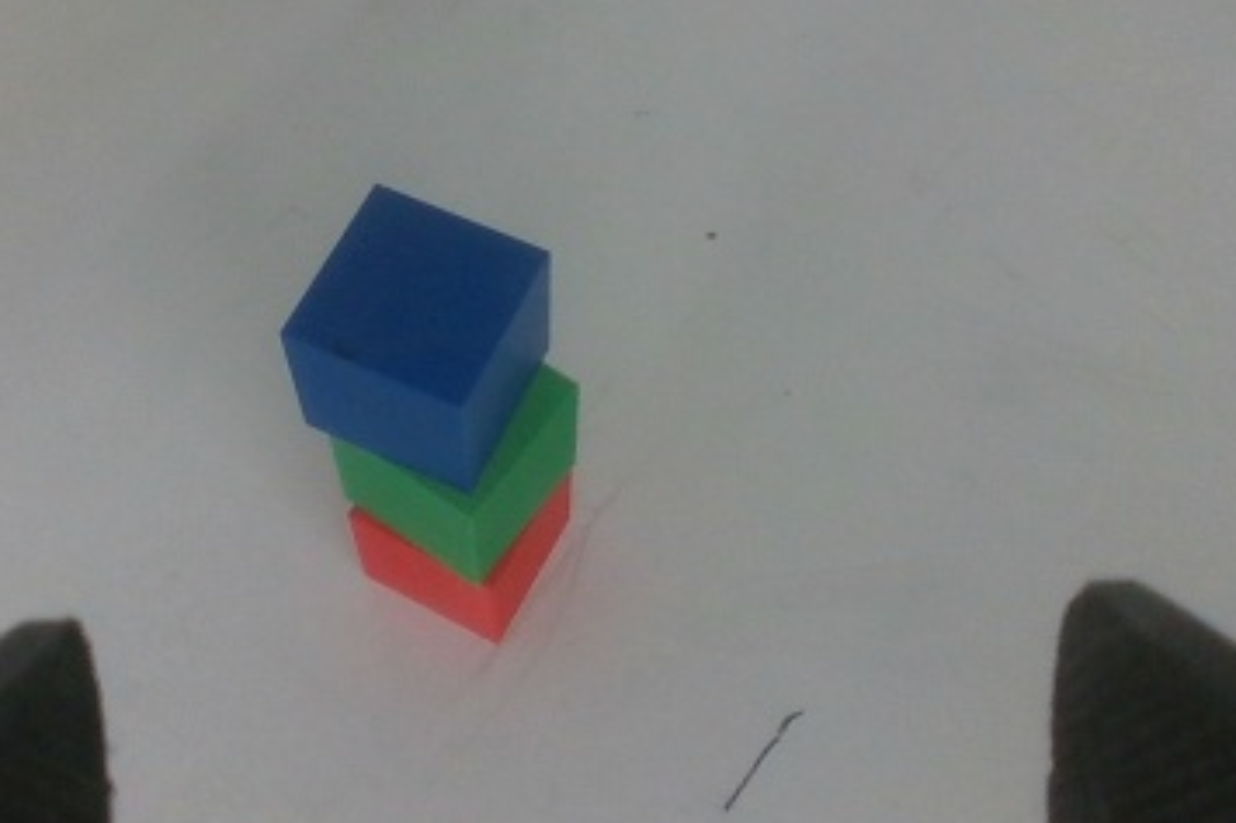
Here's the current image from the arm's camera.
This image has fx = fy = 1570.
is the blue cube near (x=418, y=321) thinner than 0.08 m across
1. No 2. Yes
2.
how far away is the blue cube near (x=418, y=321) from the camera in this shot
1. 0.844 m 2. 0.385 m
2.
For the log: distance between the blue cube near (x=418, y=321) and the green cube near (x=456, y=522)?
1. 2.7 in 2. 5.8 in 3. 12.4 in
1.
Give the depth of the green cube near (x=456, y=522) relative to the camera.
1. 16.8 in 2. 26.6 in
1.
